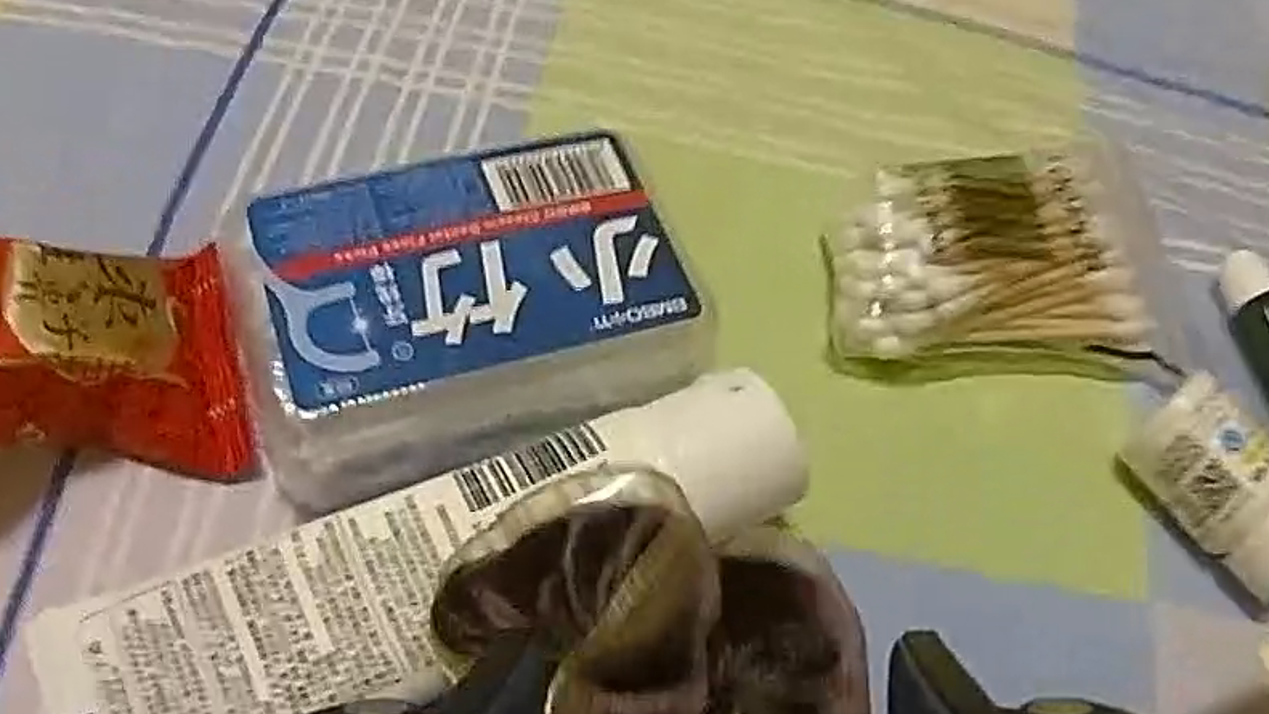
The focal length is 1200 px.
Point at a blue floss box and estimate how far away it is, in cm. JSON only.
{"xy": [477, 304], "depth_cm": 20.8}
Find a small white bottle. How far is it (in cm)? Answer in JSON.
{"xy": [1224, 482], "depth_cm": 23.3}
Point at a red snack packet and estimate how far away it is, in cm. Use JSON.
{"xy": [60, 352], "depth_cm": 18.2}
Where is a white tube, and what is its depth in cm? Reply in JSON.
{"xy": [368, 560], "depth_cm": 19.0}
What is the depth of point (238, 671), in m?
0.182
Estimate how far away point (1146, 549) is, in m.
0.245
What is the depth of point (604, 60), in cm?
29.1
